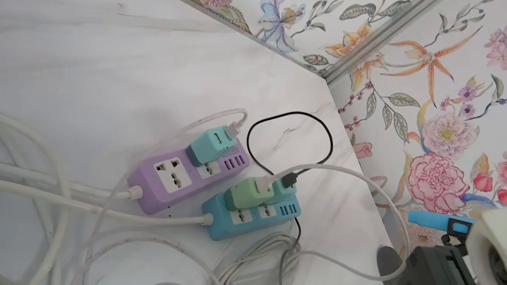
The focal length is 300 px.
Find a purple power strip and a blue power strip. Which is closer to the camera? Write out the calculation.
Purple power strip: at (168, 179), depth ≈ 31.8 cm
Blue power strip: at (236, 223), depth ≈ 36.4 cm
Comparison: 31.8 < 36.4
Answer: purple power strip
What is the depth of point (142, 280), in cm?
28.3
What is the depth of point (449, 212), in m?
0.749
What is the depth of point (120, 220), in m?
0.289
